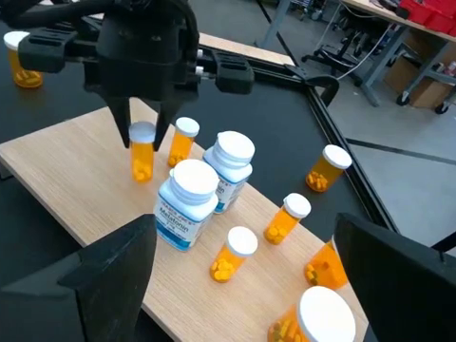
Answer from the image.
### Hey, how wide's the small orange bottle at (334, 161)?
Options: 0.082 m | 0.039 m
0.039 m

### Please, the length of the small orange bottle at (334, 161)?
Options: 0.078 m | 0.267 m | 0.144 m | 0.042 m
0.078 m

### Quick check: the white bottle at (187, 199) wider than 0.08 m?
Options: Yes | No
No

